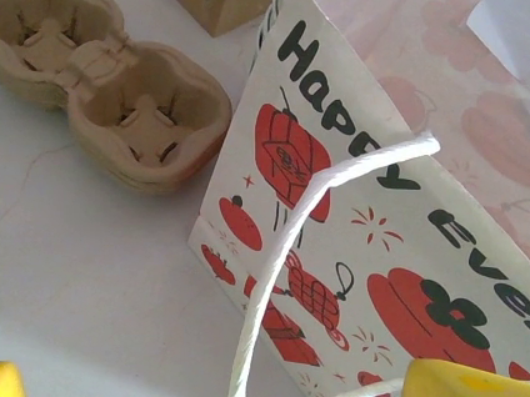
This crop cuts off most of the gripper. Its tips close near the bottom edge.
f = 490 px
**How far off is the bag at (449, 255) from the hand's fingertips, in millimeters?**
~103 millimeters

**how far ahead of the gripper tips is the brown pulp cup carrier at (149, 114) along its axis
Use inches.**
~12.5 inches

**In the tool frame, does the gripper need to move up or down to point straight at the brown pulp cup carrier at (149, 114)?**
Down

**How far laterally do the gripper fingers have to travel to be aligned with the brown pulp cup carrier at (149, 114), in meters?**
Left: 0.048 meters

